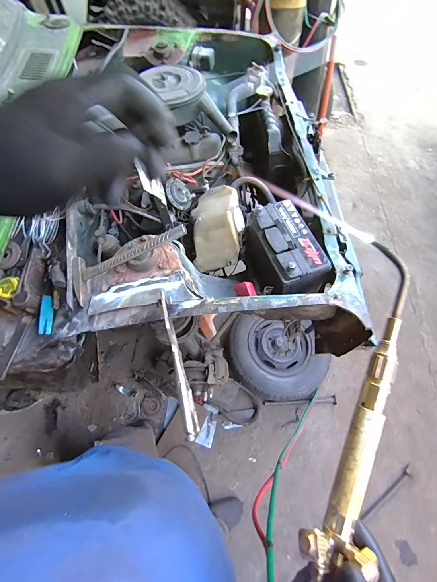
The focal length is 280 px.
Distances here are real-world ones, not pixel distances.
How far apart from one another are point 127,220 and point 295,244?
664 mm

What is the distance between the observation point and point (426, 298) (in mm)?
1844

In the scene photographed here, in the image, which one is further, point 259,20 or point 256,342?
point 259,20

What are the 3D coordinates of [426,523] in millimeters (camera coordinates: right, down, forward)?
(985, 1106, 1348)

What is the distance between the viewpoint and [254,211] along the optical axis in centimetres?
74.7

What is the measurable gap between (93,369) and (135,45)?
1502 millimetres

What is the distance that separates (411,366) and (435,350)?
0.552 feet

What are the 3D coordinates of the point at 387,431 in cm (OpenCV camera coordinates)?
(91.9, 76.6, 154.6)

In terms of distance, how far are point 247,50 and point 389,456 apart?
2077mm

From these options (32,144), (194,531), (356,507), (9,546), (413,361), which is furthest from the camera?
(413,361)

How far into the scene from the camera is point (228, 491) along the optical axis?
51.75 inches

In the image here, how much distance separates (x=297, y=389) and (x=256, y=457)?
0.38 metres

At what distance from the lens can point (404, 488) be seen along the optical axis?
4.562 feet

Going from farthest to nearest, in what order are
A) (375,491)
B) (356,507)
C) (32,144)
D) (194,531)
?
1. (375,491)
2. (194,531)
3. (356,507)
4. (32,144)

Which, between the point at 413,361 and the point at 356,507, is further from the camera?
the point at 413,361

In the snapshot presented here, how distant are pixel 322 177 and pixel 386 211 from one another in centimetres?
166.5

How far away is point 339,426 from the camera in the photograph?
1510 millimetres

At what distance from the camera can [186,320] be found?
790mm

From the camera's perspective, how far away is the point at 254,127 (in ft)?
4.25

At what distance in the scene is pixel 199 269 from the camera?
0.82m

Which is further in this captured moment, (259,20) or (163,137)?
(259,20)

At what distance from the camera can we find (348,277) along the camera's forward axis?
654 millimetres

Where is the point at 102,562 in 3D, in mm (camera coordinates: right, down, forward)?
(-93, 217, 227)
